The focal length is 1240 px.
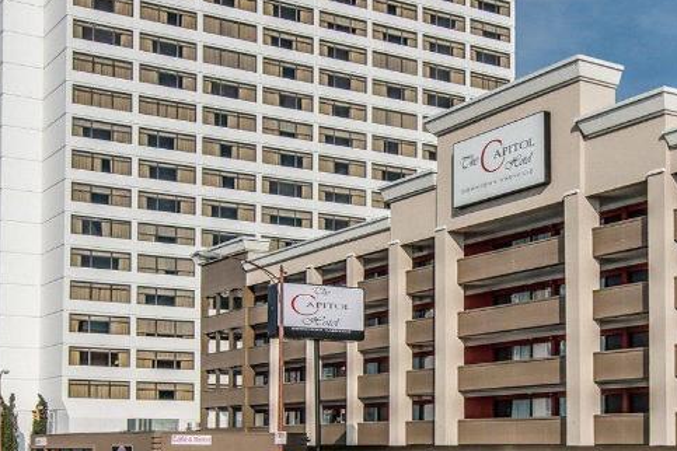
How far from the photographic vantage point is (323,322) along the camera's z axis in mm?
59443

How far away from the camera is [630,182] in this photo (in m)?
52.4

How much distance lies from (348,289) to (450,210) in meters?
7.42

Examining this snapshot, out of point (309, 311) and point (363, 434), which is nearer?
point (309, 311)

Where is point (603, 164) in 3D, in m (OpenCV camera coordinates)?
(11.57, -2.66, 53.78)

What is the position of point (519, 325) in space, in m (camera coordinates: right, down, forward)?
(8.62, 4.77, 58.59)

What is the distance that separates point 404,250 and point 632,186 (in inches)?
721

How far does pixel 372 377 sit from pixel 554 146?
21.5 metres

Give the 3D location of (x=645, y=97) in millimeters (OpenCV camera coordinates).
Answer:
(12742, -5323, 51123)

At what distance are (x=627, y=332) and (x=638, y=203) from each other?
230 inches

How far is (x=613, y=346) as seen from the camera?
56.3m

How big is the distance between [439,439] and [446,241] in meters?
10.2

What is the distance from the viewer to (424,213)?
218 feet

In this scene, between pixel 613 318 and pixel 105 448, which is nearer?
pixel 613 318

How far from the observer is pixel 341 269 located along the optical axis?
77538 millimetres

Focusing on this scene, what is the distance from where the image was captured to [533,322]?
57.9m

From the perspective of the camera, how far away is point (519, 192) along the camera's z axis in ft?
192

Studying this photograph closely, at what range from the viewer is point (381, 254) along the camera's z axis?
7238cm

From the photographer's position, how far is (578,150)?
2159 inches

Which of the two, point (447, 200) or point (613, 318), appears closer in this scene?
point (613, 318)

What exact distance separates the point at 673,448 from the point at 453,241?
17.7 meters
